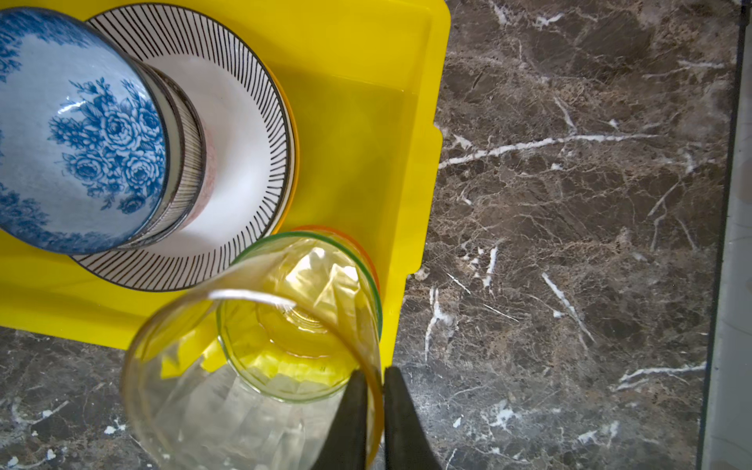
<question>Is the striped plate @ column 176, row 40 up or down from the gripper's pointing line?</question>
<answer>up</answer>
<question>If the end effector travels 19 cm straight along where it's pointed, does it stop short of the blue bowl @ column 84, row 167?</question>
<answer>nope</answer>
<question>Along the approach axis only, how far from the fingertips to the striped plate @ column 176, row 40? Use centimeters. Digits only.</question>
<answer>19.2</answer>
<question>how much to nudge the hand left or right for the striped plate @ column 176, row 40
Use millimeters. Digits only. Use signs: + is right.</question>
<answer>-156</answer>
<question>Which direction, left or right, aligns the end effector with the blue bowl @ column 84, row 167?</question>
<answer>left</answer>
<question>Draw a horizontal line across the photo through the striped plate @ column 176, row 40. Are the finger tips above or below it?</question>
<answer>below</answer>
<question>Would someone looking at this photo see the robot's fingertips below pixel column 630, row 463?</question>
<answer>nope</answer>
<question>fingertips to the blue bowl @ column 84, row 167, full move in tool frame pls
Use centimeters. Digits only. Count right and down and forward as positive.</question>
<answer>[-19.8, -4.3, 12.2]</answer>
